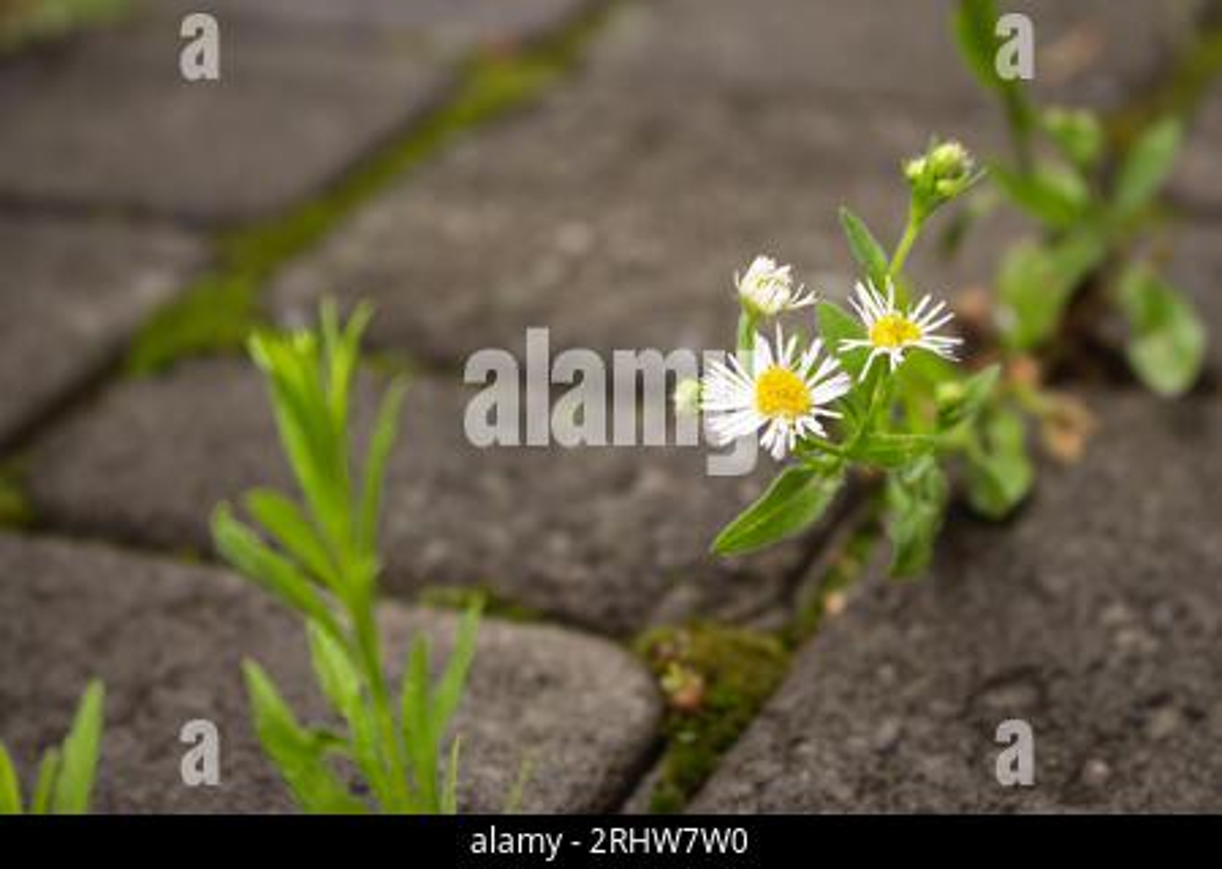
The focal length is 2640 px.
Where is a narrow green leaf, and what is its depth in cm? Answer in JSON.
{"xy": [419, 723], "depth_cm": 49.6}
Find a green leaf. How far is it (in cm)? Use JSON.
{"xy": [351, 707], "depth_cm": 49.8}
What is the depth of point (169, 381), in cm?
72.6
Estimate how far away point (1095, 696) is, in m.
0.560
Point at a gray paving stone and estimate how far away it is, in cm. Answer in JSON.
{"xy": [433, 498], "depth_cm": 66.0}
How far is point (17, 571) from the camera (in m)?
0.636
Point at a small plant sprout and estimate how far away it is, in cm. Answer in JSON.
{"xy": [343, 593], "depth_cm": 48.0}
